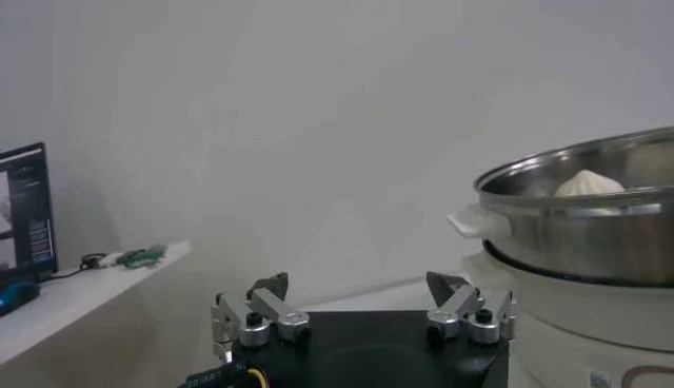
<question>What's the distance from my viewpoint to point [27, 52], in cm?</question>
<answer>Roughly 71.9 cm</answer>
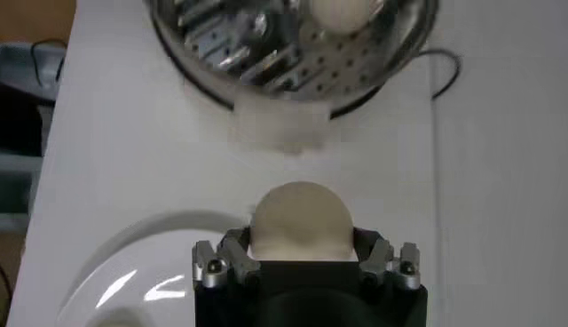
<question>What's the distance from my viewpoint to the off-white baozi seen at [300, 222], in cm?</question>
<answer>Roughly 22.7 cm</answer>
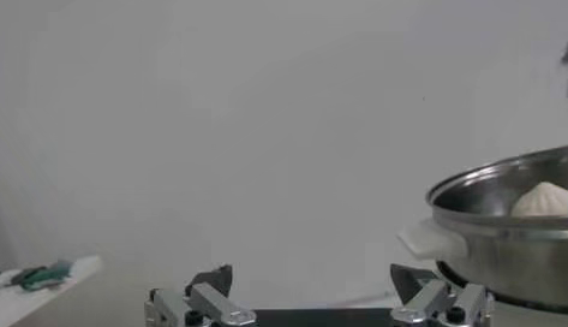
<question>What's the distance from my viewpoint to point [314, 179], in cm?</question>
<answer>Roughly 68.8 cm</answer>
